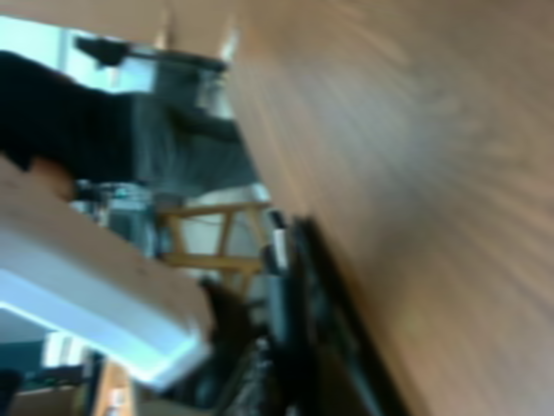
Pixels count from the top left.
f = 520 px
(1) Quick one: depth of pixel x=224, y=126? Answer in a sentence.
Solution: Pixel x=224, y=126 is at a depth of 169 cm.
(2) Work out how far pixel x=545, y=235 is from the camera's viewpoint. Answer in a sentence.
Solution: The camera sees pixel x=545, y=235 at a depth of 28 cm.
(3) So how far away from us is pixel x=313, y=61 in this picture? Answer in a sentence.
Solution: From the lens, pixel x=313, y=61 is about 56 cm away.
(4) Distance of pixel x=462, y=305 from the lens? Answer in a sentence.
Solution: The z-distance from the camera to pixel x=462, y=305 is 34 cm.
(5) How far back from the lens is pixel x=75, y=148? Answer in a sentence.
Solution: The distance from the camera to pixel x=75, y=148 is 145 cm.
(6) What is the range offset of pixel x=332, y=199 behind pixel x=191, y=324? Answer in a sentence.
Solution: Subtracting the depth of pixel x=191, y=324 from that of pixel x=332, y=199 gives 16 cm.
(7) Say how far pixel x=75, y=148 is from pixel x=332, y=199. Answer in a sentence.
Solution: Pixel x=75, y=148 and pixel x=332, y=199 are 114 cm apart.
